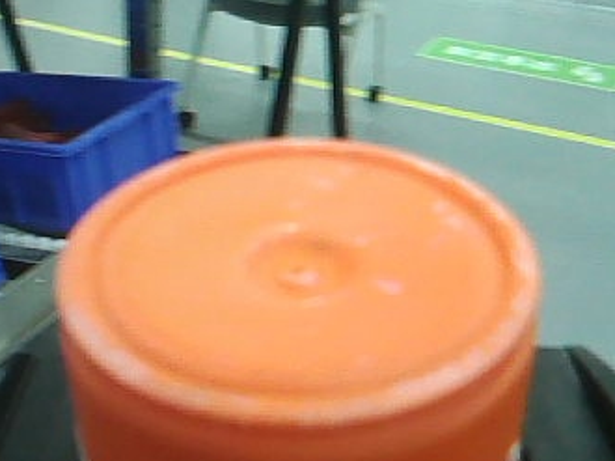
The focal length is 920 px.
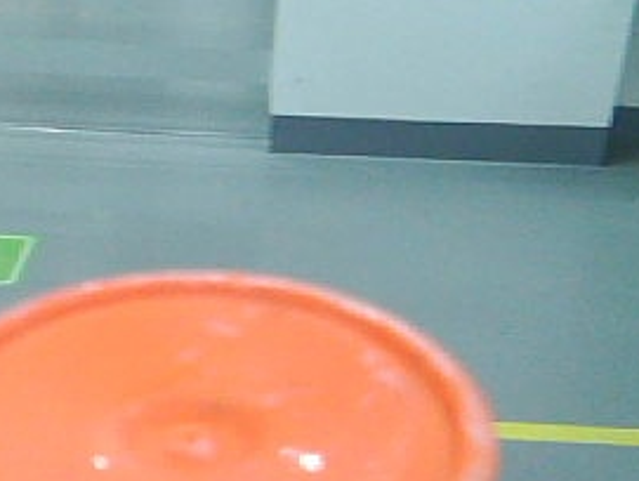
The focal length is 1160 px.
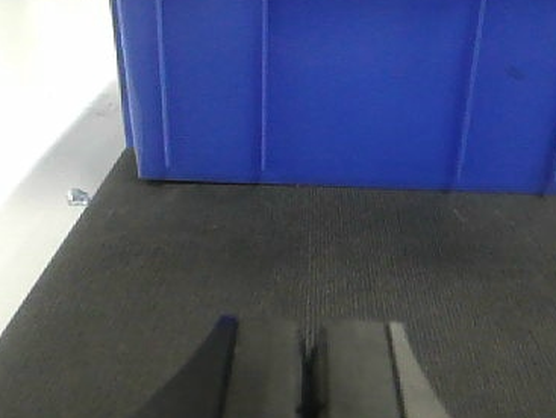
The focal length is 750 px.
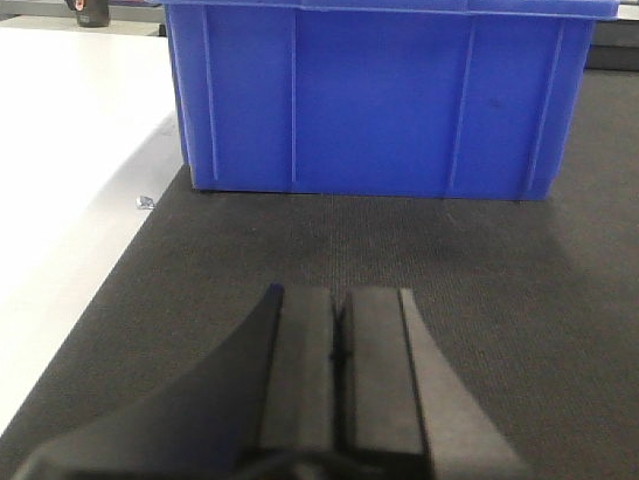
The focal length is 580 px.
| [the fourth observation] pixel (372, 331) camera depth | 9.9 centimetres |
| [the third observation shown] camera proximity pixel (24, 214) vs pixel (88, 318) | pixel (88, 318) |
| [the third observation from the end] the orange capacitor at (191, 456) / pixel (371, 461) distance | 1.3 centimetres |
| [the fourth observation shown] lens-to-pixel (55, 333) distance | 35.3 centimetres |
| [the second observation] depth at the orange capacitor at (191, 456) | 8.5 centimetres |
